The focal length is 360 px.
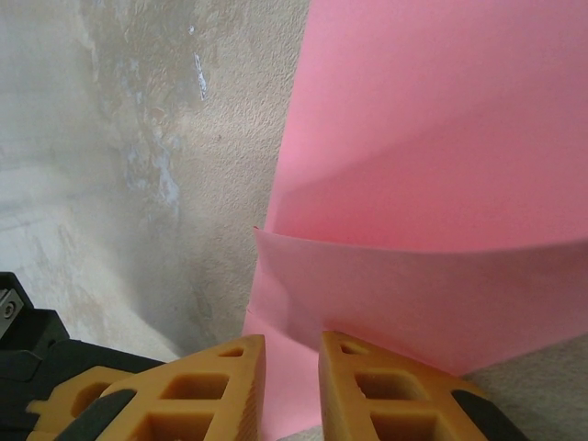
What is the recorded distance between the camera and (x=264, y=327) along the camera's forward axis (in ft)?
0.35

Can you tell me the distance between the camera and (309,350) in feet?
0.32

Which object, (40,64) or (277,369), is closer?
(277,369)

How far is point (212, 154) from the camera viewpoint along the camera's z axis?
0.11m

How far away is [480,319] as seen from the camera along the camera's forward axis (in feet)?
0.20

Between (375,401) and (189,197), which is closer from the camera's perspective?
(375,401)

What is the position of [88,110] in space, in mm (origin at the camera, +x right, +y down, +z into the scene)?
(-90, -48, 159)

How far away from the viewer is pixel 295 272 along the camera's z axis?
9.0cm

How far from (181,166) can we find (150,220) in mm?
38

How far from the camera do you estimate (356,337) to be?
8.6 cm

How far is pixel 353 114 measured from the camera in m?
0.07

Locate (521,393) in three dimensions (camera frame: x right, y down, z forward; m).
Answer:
(0.041, 0.031, 0.064)

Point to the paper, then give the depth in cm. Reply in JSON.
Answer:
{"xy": [442, 137], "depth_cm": 6.0}

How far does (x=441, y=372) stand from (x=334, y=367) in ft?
0.07

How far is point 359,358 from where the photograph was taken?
75mm

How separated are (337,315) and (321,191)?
0.096ft

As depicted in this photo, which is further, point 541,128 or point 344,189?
point 344,189

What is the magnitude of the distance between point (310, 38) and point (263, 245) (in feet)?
0.17
